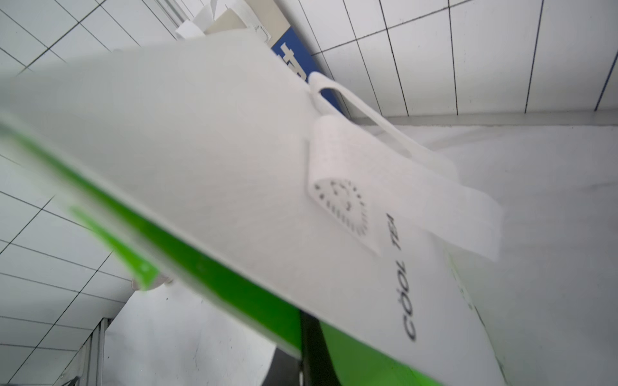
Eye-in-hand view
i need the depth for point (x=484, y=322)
20 cm

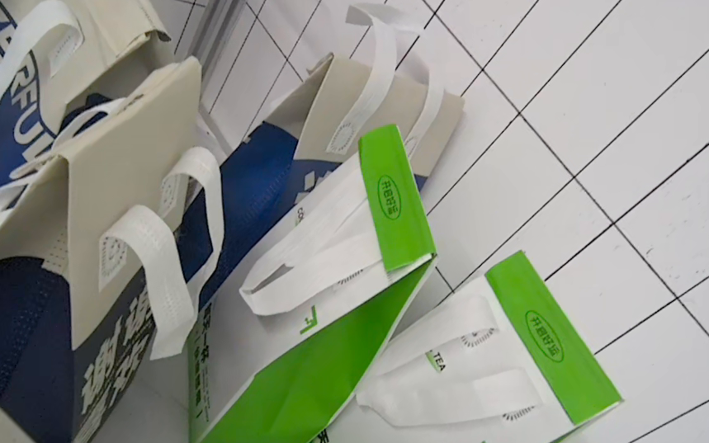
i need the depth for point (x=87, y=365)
27 cm

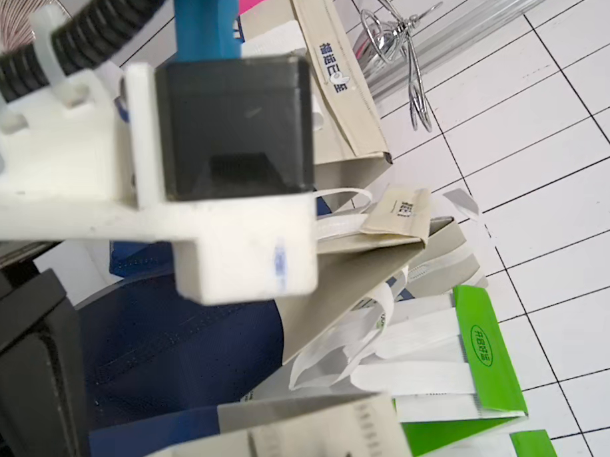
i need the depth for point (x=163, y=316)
27 cm

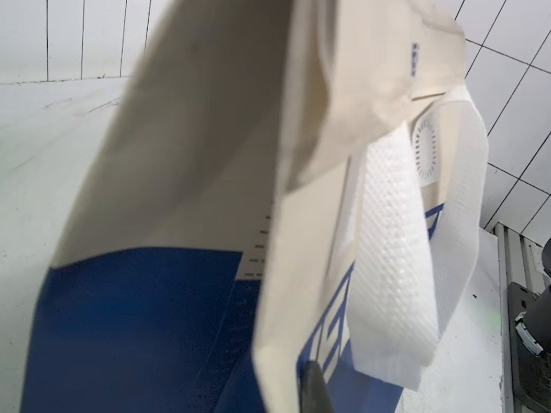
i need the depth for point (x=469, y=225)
16 cm

